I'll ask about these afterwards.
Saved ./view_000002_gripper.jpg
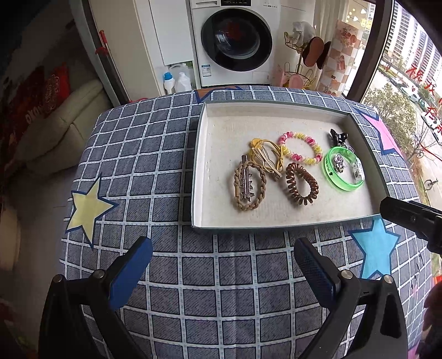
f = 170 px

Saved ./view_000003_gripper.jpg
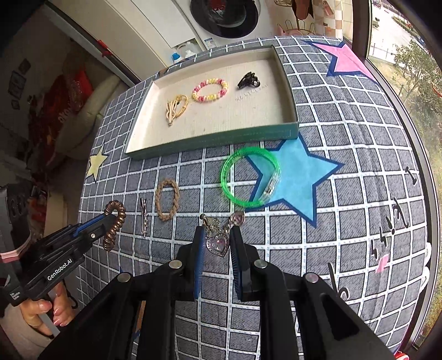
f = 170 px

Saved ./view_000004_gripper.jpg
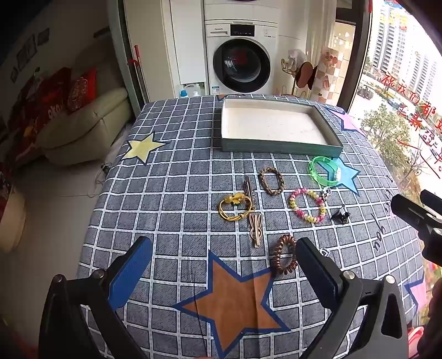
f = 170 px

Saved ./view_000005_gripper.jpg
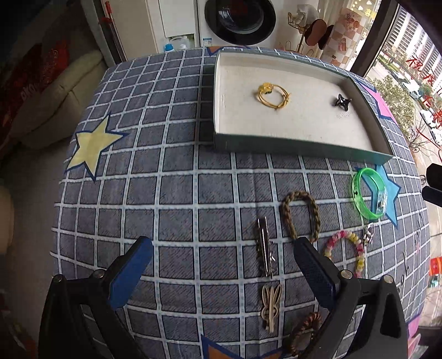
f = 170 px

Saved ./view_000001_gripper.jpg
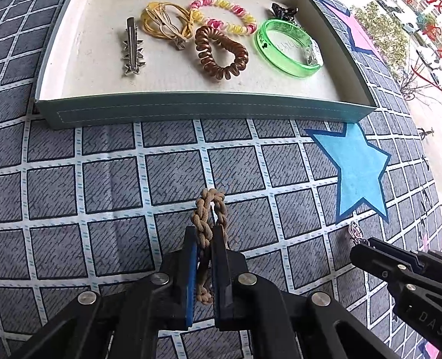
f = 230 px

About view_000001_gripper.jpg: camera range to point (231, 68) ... 17 centimeters
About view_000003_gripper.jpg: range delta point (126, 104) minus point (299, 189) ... 23 centimeters
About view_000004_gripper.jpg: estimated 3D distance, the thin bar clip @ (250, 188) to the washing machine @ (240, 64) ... 130 centimeters
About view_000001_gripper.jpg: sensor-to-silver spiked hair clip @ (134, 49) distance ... 16 centimeters
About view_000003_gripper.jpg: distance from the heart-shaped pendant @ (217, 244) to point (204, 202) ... 11 centimeters
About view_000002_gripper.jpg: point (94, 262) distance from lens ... 18 centimeters
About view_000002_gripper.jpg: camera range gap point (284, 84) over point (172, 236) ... 87 centimeters
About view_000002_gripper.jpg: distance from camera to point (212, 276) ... 18 centimeters
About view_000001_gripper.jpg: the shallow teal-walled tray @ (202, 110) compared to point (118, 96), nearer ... point (118, 96)
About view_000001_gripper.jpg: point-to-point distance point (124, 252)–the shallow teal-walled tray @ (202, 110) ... 11 centimeters
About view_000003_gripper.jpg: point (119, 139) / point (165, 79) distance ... 19 centimeters
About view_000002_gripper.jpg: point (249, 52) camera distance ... 85 centimeters
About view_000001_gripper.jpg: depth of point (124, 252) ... 13 centimeters
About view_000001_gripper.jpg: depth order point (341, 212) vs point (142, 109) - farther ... point (341, 212)
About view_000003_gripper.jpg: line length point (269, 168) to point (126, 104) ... 46 centimeters
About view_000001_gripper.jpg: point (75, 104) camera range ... 11 centimeters
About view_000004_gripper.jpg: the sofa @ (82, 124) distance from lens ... 76 centimeters
